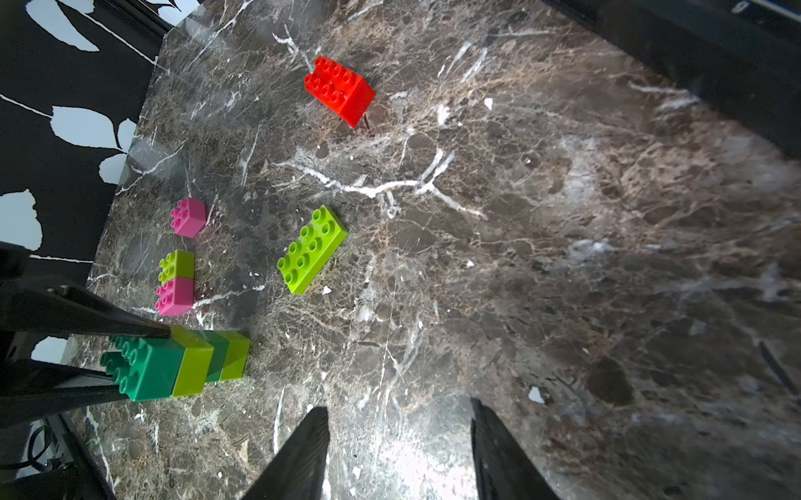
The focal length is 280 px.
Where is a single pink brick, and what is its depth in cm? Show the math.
Pixel: (188, 217)
Opposite edges: (171, 212), (205, 223)
Apparent size = sqrt((205 - 171)^2 + (223 - 212)^2) = 36 px
Physical size ≈ 4.3 cm
Distance from the camera = focal length * physical size / apparent size = 280 * 4.3 / 36 = 33.4 cm
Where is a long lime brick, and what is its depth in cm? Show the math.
Pixel: (311, 248)
Opposite edges: (285, 283), (336, 216)
Apparent size = sqrt((336 - 285)^2 + (283 - 216)^2) = 84 px
Physical size ≈ 6.5 cm
Distance from the camera = focal length * physical size / apparent size = 280 * 6.5 / 84 = 21.7 cm
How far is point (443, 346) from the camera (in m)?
0.16
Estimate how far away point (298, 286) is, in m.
0.22
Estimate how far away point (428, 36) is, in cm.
21.5
